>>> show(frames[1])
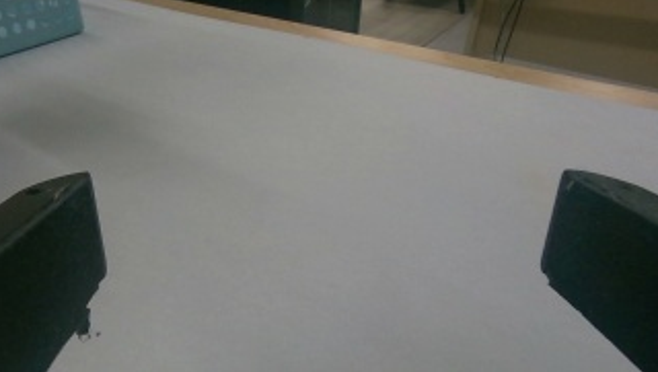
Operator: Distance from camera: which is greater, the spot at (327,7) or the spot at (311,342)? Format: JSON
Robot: {"estimate": "spot at (327,7)"}
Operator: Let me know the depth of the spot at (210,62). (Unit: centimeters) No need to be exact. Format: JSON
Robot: {"estimate_cm": 43}
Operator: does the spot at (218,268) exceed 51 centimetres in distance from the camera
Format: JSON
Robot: {"estimate": false}
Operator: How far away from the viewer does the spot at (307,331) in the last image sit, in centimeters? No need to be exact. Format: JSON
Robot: {"estimate_cm": 19}
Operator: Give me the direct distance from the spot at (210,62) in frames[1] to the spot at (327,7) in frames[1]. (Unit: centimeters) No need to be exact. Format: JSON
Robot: {"estimate_cm": 162}
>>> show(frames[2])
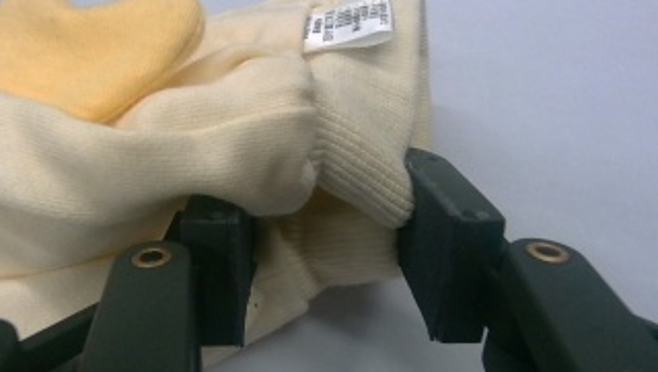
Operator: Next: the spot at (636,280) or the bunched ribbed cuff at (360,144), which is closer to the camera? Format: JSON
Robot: {"estimate": "bunched ribbed cuff at (360,144)"}
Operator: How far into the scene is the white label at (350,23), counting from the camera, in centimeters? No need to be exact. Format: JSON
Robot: {"estimate_cm": 11}
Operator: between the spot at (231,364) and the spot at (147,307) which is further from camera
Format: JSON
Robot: {"estimate": "spot at (231,364)"}
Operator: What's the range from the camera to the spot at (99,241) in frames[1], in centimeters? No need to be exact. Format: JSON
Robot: {"estimate_cm": 8}
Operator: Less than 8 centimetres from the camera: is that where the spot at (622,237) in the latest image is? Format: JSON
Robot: {"estimate": false}
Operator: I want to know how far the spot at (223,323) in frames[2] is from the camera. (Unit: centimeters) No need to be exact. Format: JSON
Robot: {"estimate_cm": 8}
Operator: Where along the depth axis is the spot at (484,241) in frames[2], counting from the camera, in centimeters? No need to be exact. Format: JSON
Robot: {"estimate_cm": 8}
